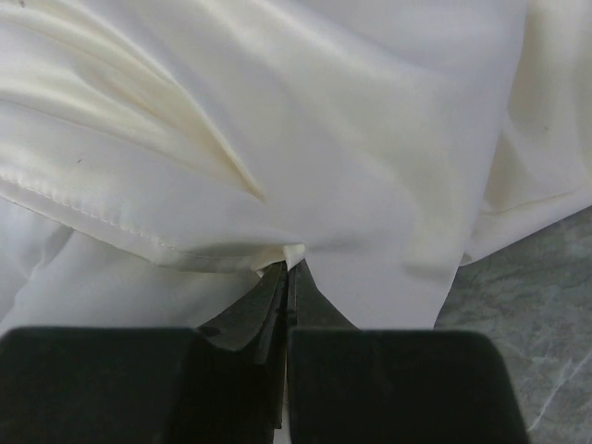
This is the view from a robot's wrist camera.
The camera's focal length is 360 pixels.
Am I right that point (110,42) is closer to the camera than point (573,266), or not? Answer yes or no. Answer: Yes
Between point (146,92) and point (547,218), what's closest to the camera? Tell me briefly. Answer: Should be point (146,92).
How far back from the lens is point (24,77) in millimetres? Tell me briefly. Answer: About 163 mm.
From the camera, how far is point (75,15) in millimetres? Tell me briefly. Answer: Maybe 168 mm.
